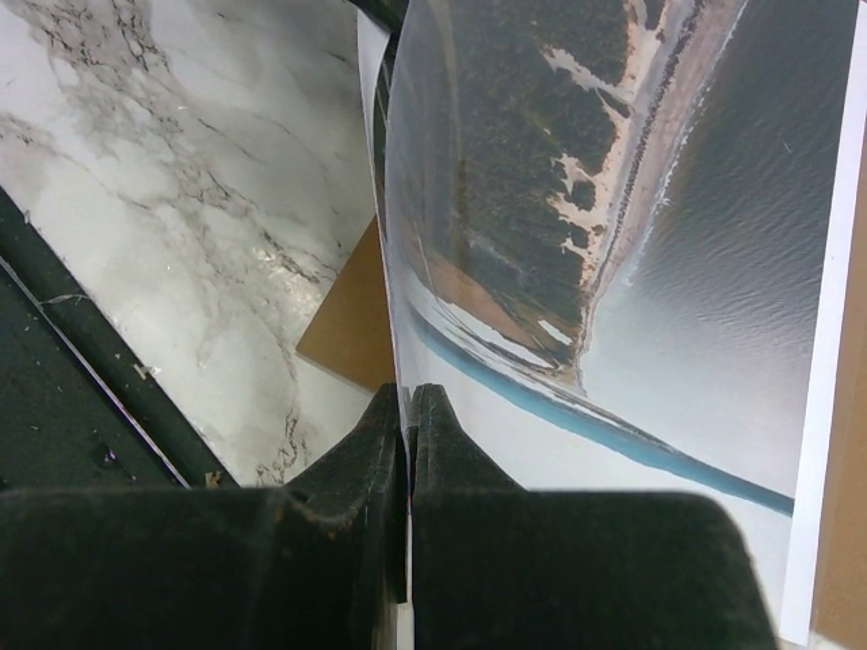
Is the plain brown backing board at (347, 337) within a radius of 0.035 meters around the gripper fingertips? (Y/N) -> N
